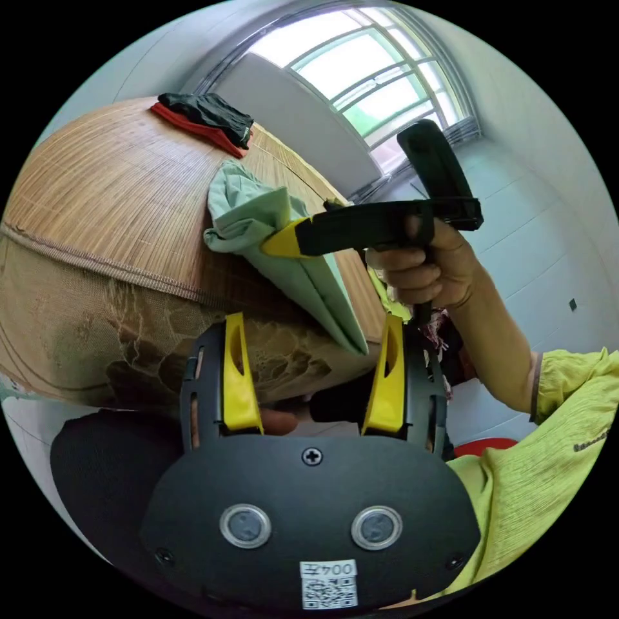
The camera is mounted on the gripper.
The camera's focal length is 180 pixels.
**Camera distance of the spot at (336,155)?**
About 1.581 meters.

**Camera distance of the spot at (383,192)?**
About 2.055 meters.

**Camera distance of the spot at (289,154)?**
About 0.825 meters.

